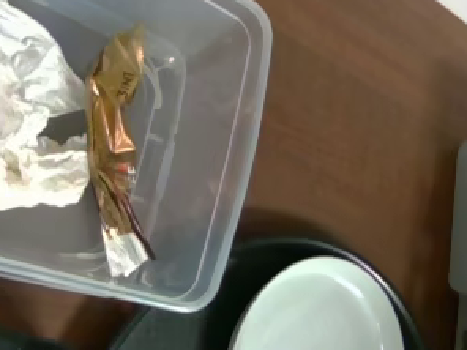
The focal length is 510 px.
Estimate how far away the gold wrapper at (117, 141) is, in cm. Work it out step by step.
Actual size ≈ 15.2 cm
Endpoints: (113, 38), (123, 274)
Size in the image = √((123 − 113)² + (274 − 38)²) = 236 px
Distance from the camera = focal length × actual size ÷ size in the image = 510 × 15.2 ÷ 236 = 32.8 cm
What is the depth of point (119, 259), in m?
0.326
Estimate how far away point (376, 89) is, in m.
0.519
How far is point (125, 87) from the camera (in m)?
0.328
